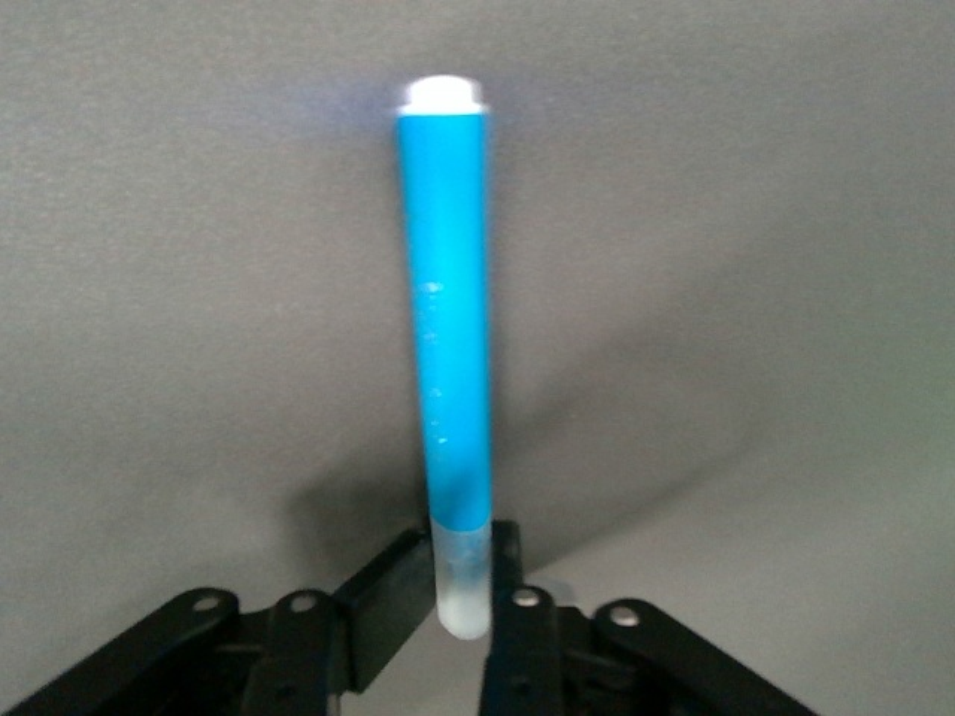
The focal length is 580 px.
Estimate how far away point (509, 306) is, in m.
0.135
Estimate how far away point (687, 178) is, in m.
0.131
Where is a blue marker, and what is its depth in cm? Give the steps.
Pixel: (446, 342)
Edge pixels: (415, 357), (488, 356)
Apparent size = sqrt((488 - 415)^2 + (357 - 356)^2) = 73 px
Real size: about 1.5 cm
Distance from the camera = focal length * real size / apparent size = 580 * 1.5 / 73 = 11.9 cm
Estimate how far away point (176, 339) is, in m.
0.124
